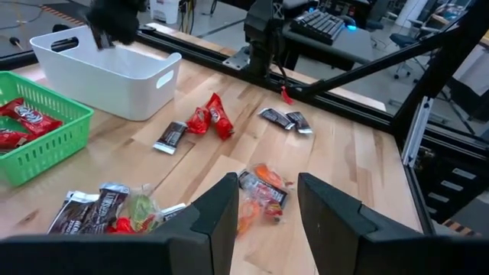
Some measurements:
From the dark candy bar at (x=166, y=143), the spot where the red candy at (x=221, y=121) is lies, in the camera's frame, 8 cm right, 4 cm up and 5 cm forward.
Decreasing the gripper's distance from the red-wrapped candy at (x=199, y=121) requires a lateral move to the left.
